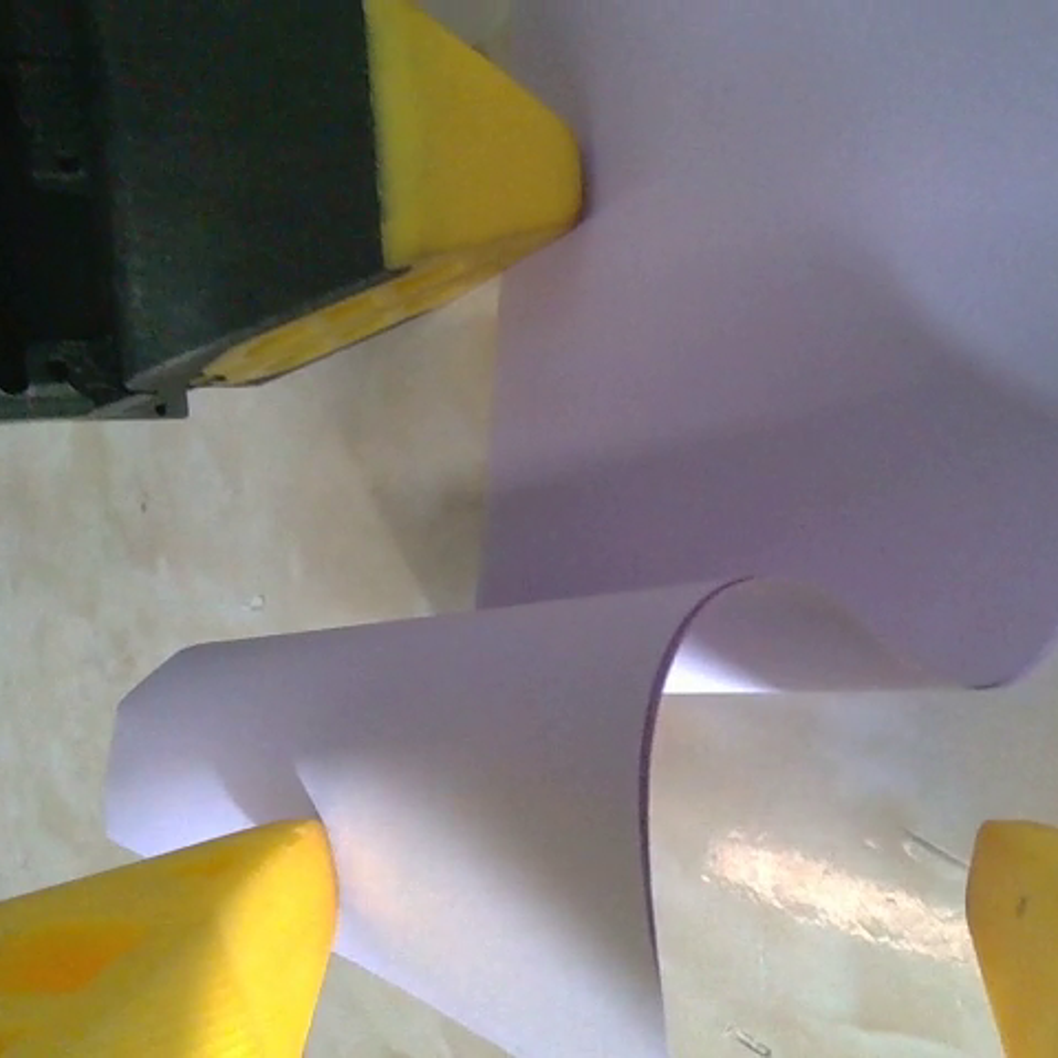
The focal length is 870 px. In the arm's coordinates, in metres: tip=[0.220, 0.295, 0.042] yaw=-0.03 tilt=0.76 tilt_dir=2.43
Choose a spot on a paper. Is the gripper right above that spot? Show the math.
Paper: at (821, 353)
Where the gripper would land: (654, 866)
Error right in the image ≈ 0.004 m
Error up in the image ≈ 0.060 m
Image right, in the arm's axes = (cos(yaw), sin(yaw)) = (cos(-0.03), sin(-0.03)) = (1.000, -0.030)
Image up, in the arm's axes = (-sin(yaw), cos(yaw)) = (0.030, 1.000)
Move = error right × image right + error up × image up = 0.004 × (1.000, -0.030) + 0.060 × (0.030, 1.000) = (0.006, 0.060) m
Target = tip + move = (0.220, 0.295) + (0.006, 0.060) = (0.226, 0.355) m
Distance to move = √(0.006² + 0.060²) = 0.060 m
Lined up (within 0.02 m)? 0.060 ≥ 0.02, so no
